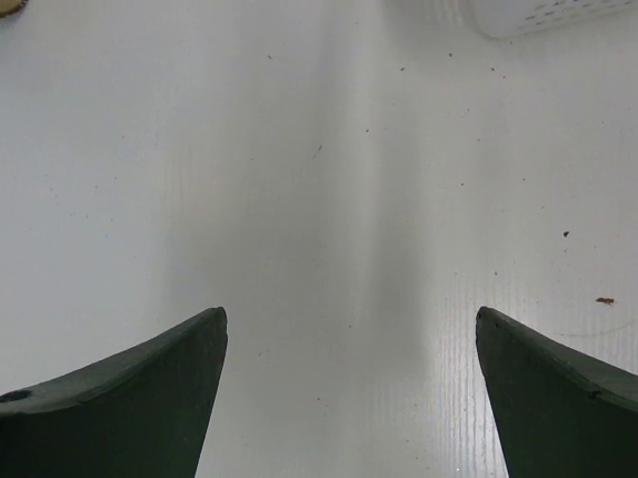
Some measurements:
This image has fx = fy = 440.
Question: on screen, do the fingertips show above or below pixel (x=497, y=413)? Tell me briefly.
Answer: In the picture, the fingertips are above pixel (x=497, y=413).

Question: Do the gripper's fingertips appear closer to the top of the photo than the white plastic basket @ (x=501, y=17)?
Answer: No.

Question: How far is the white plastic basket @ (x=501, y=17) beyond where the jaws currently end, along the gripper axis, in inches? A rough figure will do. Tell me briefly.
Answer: Approx. 7 inches.

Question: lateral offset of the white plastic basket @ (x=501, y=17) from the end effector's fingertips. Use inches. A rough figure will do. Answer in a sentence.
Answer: My estimate is 3 inches right.

